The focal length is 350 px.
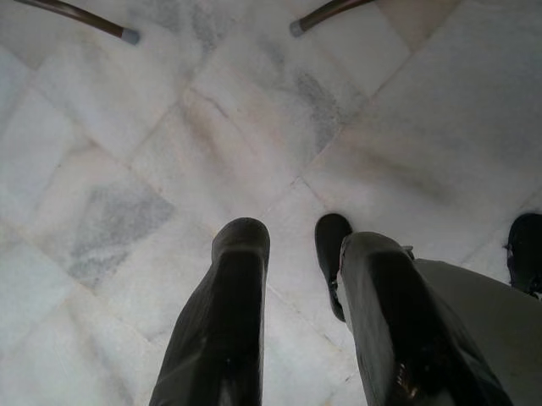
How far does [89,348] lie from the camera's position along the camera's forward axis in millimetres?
708

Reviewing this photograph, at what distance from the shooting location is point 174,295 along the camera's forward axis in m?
0.68

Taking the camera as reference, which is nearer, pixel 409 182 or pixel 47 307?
pixel 409 182

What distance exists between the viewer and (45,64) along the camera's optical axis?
698 mm

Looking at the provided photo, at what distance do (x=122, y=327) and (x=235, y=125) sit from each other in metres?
0.47

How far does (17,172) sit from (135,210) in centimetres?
26.8

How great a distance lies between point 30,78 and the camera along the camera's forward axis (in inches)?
27.65

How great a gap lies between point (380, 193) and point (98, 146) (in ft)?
1.83

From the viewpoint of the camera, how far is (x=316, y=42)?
0.63 metres

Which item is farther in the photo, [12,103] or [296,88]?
[12,103]

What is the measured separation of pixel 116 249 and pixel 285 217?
34.8 cm

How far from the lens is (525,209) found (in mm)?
607

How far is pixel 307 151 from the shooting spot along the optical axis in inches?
25.40

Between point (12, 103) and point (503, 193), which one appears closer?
point (503, 193)

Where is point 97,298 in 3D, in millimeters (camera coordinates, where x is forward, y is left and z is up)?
(703, 359, -195)

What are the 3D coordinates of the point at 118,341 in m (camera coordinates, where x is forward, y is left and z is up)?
(0.700, 0.315, -0.282)

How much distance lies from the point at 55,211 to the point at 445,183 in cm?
76.6

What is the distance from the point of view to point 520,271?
59.6 cm

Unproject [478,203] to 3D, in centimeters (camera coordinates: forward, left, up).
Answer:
(61.6, -36.5, -0.2)

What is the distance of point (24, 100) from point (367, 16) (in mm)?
695

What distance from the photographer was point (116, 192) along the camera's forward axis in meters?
0.69
